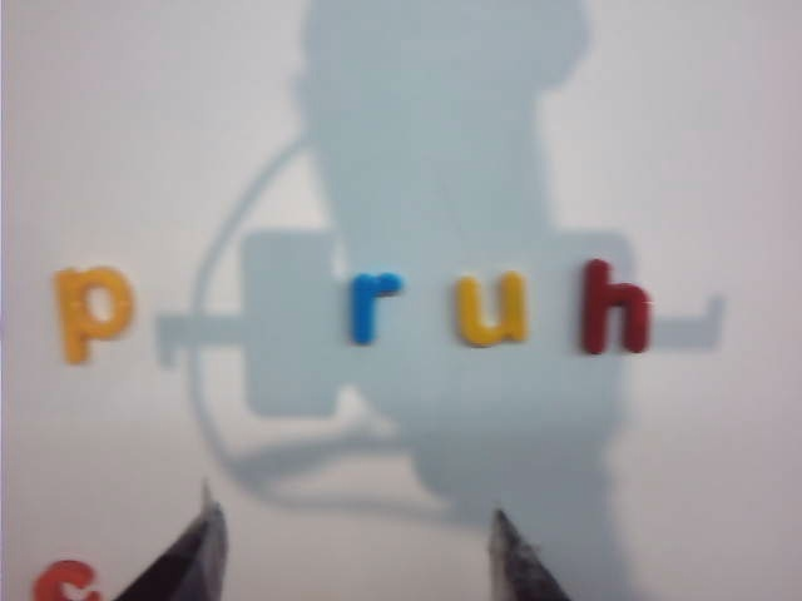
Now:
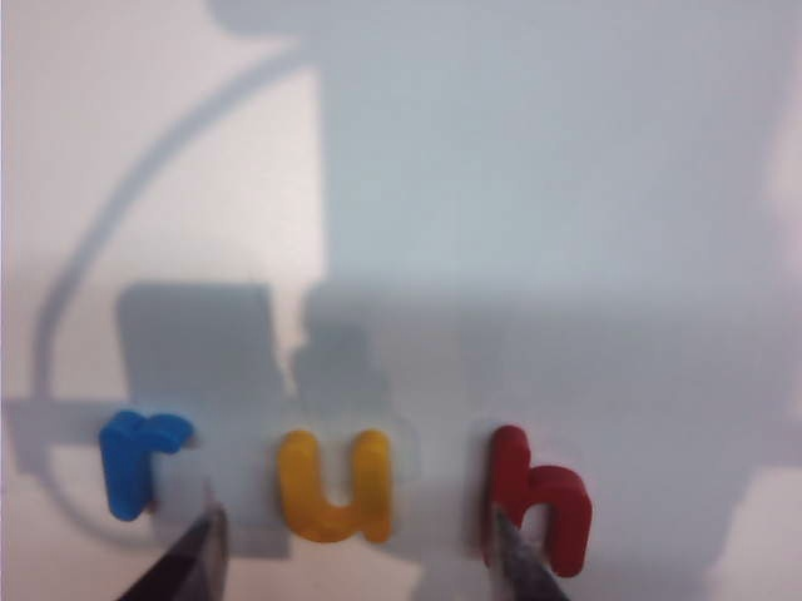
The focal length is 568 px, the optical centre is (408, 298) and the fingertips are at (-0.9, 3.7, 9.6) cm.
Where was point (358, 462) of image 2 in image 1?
[504, 288]
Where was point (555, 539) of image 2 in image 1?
[628, 328]
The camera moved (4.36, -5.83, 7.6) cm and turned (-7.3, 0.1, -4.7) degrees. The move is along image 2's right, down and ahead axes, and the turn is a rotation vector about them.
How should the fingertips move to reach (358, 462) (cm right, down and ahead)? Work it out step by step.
In image 1: (504, 288)
Lens distortion: small
Without the rotation = (504, 288) rotated by (7.3, -0.1, 4.7) degrees = (507, 223)
Parallax in y = 223 - 462 = -239 px
Pixels from centre = 223 - 298 = -75 px
Depth = (focal length * move down - pixels from centre * move ahead) / parallax = (568 * (-5.83) - (-75) * 7.6) / (-239) = (-3311.44 - (-570)) / (-239) = -2741.44 / (-239) = 11.5 cm
Right of the camera = (x - centre x) * depth / focal length = (358 - 408) * 11.5 / 568 = -1.0 cm
Down from the camera = (y - centre y) * depth / focal length = (462 - 298) * 11.5 / 568 = 3.3 cm
From the fingertips = (right, down, depth) - fingertips = (-1.0, 3.3, 11.5) - (-0.9, 3.7, 9.6) = (-0.1, -0.4, 1.9) cm
Would closing now pinch that exact spot? no
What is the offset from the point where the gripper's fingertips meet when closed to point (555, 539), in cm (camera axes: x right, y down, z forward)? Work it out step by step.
In image 1: (628, 328)
Lens distortion: small
Without the rotation = (628, 328) rotated by (7.3, -0.1, 4.7) degrees = (626, 274)
Parallax in y = 274 - 539 = -265 px
Pixels from centre = 274 - 298 = -24 px
Depth = (focal length * move down - pixels from centre * move ahead) / parallax = (568 * (-5.83) - (-24) * 7.6) / (-265) = (-3311.44 - (-182.4)) / (-265) = -3129.04 / (-265) = 11.8 cm
Right of the camera = (x - centre x) * depth / focal length = (555 - 408) * 11.8 / 568 = 3.1 cm
Down from the camera = (y - centre y) * depth / focal length = (539 - 298) * 11.8 / 568 = 5.0 cm
From the fingertips = (right, down, depth) - fingertips = (3.1, 5.0, 11.8) - (-0.9, 3.7, 9.6) = (4.0, 1.3, 2.2) cm
Would closing now pinch that exact spot? no
